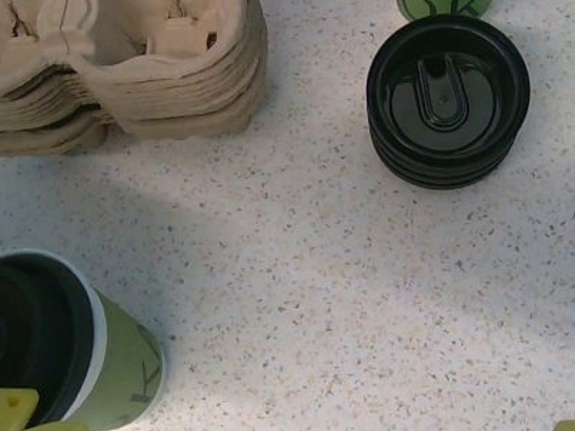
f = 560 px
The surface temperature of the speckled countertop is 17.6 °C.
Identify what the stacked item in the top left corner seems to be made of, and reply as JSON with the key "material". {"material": "molded paper pulp"}
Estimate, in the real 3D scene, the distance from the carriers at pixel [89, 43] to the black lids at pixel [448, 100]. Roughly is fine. 21 cm
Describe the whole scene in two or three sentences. A pale speckled surface is seen from above, with a stack of brown molded carriers at the top left and a stack of glossy black lids at the top right. A green cup with a white rim and a dark inside is partly visible at the lower left, and part of another green item shows at the top edge. Bits of yellow appear along the bottom edge.
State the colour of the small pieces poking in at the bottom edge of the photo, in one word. Yellow
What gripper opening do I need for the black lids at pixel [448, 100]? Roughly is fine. 9 cm
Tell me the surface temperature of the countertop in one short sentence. The countertop's surface temperature is 17.6 °C.
